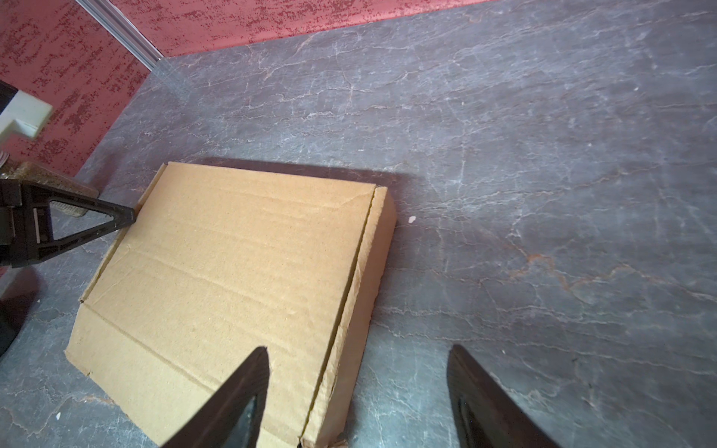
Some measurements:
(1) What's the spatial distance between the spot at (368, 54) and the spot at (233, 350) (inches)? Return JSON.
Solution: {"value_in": 13.9}
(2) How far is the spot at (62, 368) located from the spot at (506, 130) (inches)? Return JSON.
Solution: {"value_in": 21.5}
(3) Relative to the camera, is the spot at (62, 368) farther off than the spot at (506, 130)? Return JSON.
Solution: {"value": true}
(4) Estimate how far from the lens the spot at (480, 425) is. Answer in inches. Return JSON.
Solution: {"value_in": 2.9}
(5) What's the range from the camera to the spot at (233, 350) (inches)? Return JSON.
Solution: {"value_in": 7.1}
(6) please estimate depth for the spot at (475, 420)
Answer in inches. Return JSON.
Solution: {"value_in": 3.0}
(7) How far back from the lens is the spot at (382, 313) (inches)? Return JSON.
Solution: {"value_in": 8.0}
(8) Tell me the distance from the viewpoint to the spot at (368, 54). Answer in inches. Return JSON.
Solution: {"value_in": 13.5}
